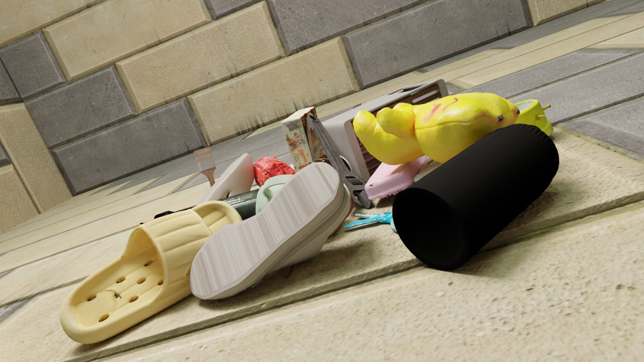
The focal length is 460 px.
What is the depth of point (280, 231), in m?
0.52
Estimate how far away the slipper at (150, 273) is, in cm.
59.8
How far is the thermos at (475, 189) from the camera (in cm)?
47.6
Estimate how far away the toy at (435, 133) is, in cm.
59.8
